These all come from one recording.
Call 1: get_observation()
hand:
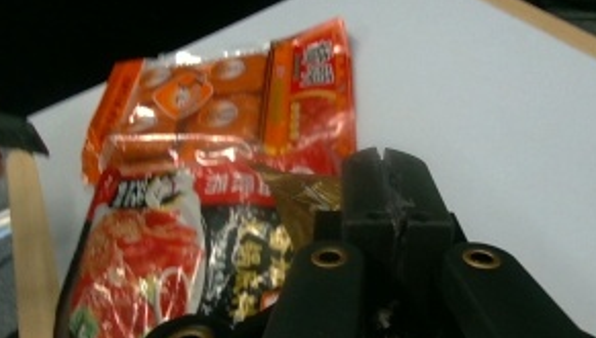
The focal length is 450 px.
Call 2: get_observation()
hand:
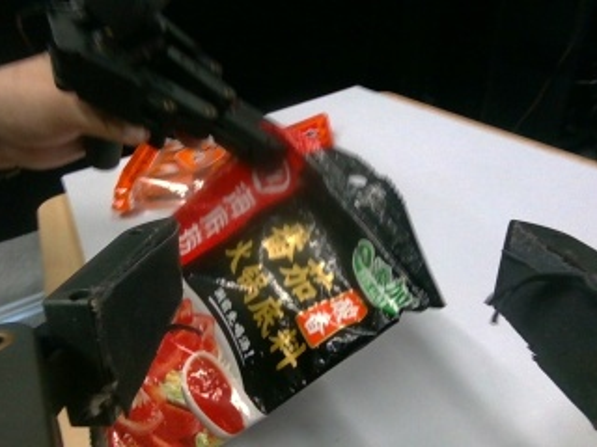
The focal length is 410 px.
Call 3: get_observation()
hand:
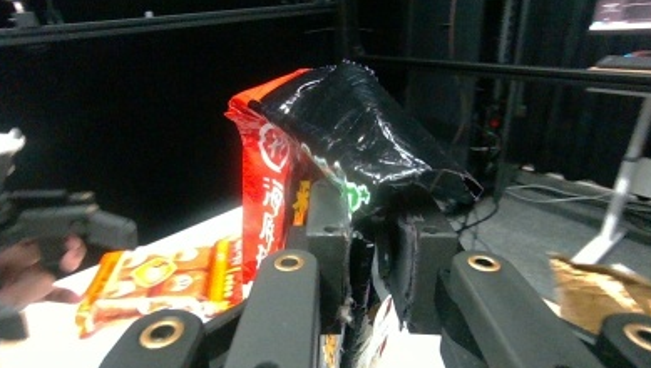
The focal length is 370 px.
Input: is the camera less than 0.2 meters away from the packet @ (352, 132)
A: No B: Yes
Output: B
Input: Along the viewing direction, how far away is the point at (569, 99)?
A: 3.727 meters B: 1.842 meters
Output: B
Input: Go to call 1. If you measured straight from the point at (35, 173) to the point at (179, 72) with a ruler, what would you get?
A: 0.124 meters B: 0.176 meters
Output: B
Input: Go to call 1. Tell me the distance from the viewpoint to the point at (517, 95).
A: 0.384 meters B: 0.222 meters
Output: A
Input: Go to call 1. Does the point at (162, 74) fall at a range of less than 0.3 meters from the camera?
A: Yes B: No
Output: B
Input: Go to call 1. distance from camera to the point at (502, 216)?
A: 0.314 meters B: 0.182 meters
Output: A
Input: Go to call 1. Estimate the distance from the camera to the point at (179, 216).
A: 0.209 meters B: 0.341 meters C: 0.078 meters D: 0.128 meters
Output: B
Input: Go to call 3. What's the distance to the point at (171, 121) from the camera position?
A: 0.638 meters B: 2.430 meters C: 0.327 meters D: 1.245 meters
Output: D
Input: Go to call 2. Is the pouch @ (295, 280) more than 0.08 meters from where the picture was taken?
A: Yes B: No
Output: A
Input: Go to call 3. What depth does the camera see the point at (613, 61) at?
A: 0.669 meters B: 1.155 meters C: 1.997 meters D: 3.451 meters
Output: B
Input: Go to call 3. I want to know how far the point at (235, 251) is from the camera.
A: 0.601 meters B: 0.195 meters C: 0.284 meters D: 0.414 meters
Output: A
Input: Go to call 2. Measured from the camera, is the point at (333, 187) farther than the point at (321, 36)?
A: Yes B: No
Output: B
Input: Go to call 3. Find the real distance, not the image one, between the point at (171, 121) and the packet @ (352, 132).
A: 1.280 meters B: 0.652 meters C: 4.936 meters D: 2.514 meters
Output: A
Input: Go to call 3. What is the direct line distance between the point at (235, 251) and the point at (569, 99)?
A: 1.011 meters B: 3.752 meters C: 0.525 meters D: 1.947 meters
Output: D
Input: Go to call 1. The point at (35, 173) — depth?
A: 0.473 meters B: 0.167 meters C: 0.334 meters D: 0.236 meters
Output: A
